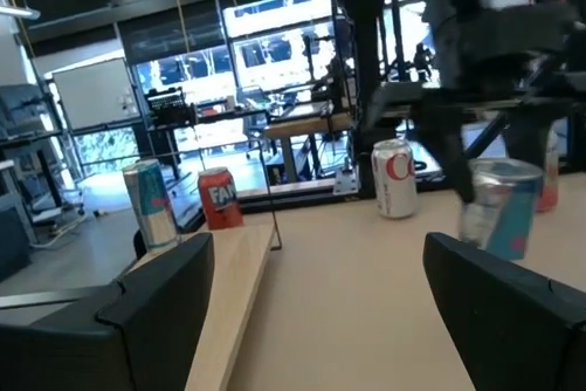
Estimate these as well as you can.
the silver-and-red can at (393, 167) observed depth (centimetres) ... 59.5
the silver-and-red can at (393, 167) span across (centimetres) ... 6.2
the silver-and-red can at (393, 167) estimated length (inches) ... 5.0
